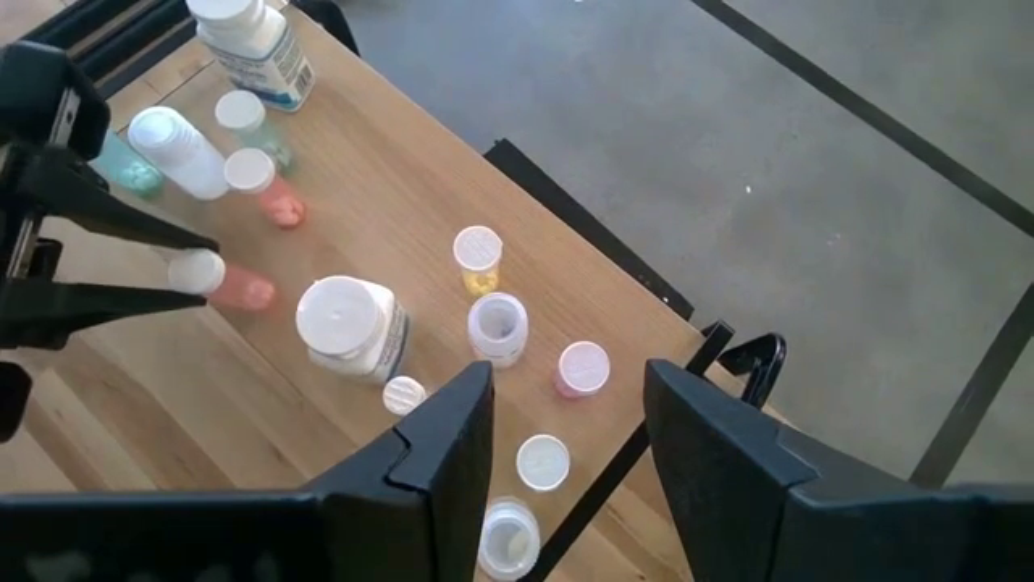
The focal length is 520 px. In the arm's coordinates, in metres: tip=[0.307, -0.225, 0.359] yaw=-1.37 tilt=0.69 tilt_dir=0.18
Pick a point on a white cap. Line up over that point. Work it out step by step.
White cap: pixel (543, 458)
Spot straight below the gripper: (543, 437)
Error right in the image ≈ 0.000 m
Error up in the image ≈ -0.011 m
Image right, in the arm's axes = (cos(yaw), sin(yaw)) = (cos(-1.37), sin(-1.37)) = (0.199, -0.980)
Image up, in the arm's axes = (-sin(yaw), cos(yaw)) = (0.980, 0.199)
Move = error right · image right + error up · image up = 0.000 · (0.199, -0.980) + (-0.011) · (0.980, 0.199) = (-0.011, -0.002) m
Target = tip + move = (0.307, -0.225) + (-0.011, -0.002) = (0.296, -0.227) m
Distance to move = √((-0.011)² + (-0.002)²) = 0.011 m
Lined up before the move (within 0.02 m)? 0.011 < 0.02, so yes
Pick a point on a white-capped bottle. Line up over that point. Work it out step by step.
White-capped bottle: pixel (167, 139)
Spot straight below the gripper: (543, 437)
Error right in the image ≈ -0.217 m
Error up in the image ≈ 0.163 m
Image right, in the arm's axes = (cos(yaw), sin(yaw)) = (cos(-1.37), sin(-1.37)) = (0.199, -0.980)
Image up, in the arm's axes = (-sin(yaw), cos(yaw)) = (0.980, 0.199)
Move = error right · image right + error up · image up = -0.217 · (0.199, -0.980) + 0.163 · (0.980, 0.199) = (0.117, 0.245) m
Target = tip + move = (0.307, -0.225) + (0.117, 0.245) = (0.424, 0.020) m
Distance to move = √(0.117² + 0.245²) = 0.272 m
Lined up before the move (within 0.02 m)? 0.272 ≥ 0.02, so no
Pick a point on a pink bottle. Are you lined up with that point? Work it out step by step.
Pink bottle: pixel (249, 170)
Spot straight below the gripper: (543, 437)
Error right in the image ≈ -0.168 m
Error up in the image ≈ 0.144 m
Image right, in the arm's axes = (cos(yaw), sin(yaw)) = (cos(-1.37), sin(-1.37)) = (0.199, -0.980)
Image up, in the arm's axes = (-sin(yaw), cos(yaw)) = (0.980, 0.199)
Move = error right · image right + error up · image up = -0.168 · (0.199, -0.980) + 0.144 · (0.980, 0.199) = (0.108, 0.193) m
Target = tip + move = (0.307, -0.225) + (0.108, 0.193) = (0.415, -0.032) m
Distance to move = √(0.108² + 0.193²) = 0.221 m
Lined up (within 0.02 m)? 0.221 ≥ 0.02, so no
